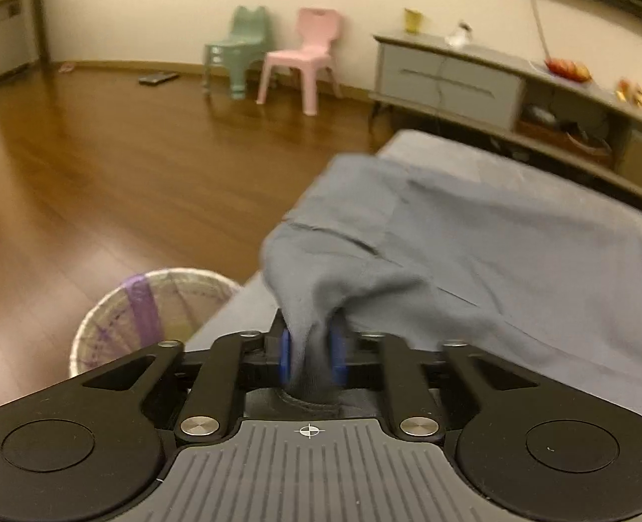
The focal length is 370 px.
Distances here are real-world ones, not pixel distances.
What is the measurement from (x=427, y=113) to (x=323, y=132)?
1.586ft

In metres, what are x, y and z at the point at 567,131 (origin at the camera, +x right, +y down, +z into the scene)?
(1.074, -0.540, 1.291)

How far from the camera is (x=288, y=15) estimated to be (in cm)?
183.2

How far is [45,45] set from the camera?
329.0 cm

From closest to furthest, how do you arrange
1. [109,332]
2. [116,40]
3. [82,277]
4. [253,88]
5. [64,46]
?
[109,332] < [82,277] < [253,88] < [116,40] < [64,46]

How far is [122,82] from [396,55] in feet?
7.191

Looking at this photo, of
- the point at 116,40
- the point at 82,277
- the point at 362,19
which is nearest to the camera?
the point at 82,277

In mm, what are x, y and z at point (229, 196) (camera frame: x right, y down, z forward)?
(-316, -219, 1254)

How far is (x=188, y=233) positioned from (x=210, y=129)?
0.787 metres

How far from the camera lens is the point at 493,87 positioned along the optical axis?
1.254m

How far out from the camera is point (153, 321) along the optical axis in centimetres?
58.8

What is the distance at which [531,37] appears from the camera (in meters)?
1.278

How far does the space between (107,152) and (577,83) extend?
7.052ft

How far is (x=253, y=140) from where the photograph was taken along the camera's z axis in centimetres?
157.7

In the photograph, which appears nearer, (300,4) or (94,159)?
(94,159)

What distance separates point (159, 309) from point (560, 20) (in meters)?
1.844

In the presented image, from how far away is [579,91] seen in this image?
1.111 m

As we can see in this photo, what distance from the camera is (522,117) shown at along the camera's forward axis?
4.339 ft

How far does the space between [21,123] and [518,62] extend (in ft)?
10.081

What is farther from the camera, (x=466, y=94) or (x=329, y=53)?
(x=329, y=53)

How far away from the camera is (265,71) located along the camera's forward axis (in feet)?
5.870

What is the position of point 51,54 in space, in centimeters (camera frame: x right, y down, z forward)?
(-353.1, -263.0, 335.5)

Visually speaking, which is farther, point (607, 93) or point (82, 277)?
point (607, 93)
